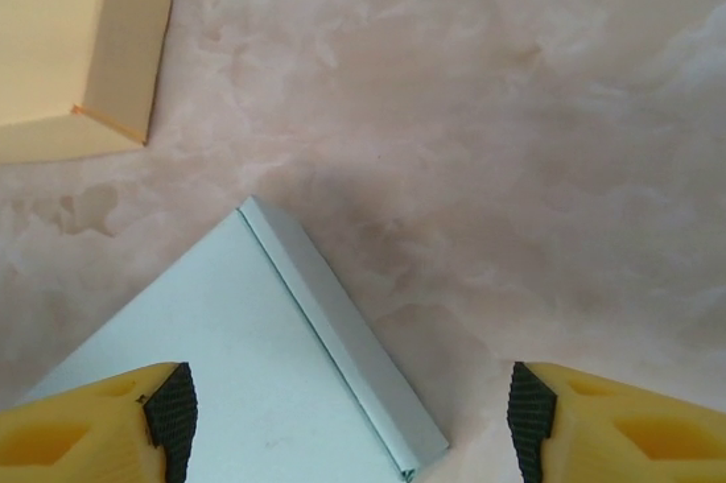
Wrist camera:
Taken left-right from the claw, the box at (46, 36) is located 14.3 centimeters to the left.
In the eye-in-hand camera, the up/down gap between the gripper's aim and the box at (46, 36) is 3.3 centimeters up.
Looking down the gripper's axis, the fingertips are behind the box at (46, 36) by 18.3 centimeters.
